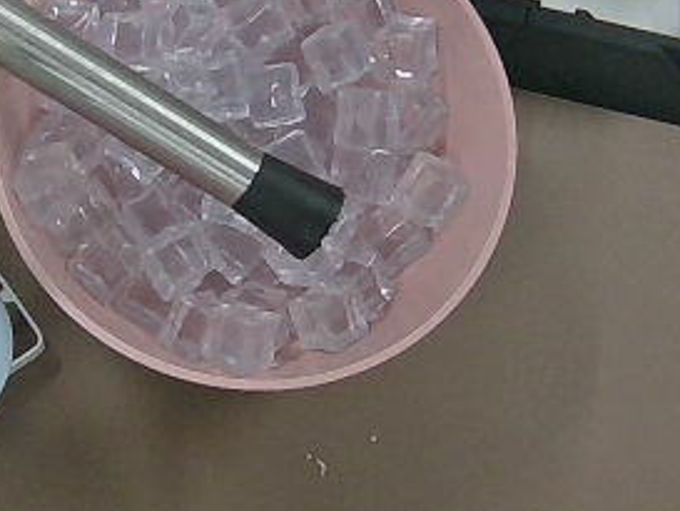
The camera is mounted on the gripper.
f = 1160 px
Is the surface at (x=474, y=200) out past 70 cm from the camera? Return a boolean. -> False
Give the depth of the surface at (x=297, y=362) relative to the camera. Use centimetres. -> 44.9 cm
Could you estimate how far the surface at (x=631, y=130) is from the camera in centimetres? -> 56.1 cm
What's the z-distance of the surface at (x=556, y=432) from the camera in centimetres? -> 52.1 cm
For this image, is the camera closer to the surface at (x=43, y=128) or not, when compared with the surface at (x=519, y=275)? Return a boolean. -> True
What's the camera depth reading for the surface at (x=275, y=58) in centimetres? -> 47.3 cm
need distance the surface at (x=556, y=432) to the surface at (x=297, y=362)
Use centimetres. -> 13.7 cm
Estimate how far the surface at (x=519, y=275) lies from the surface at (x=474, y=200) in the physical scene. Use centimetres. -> 8.7 cm
